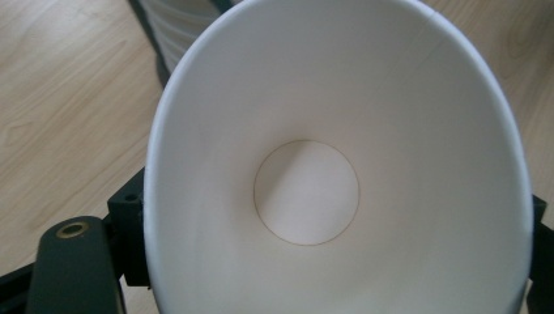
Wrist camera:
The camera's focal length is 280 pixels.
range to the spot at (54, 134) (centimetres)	19.9
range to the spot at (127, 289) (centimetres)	17.3
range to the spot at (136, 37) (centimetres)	23.3
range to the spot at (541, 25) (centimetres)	29.6
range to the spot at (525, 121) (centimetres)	25.4
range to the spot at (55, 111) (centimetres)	20.4
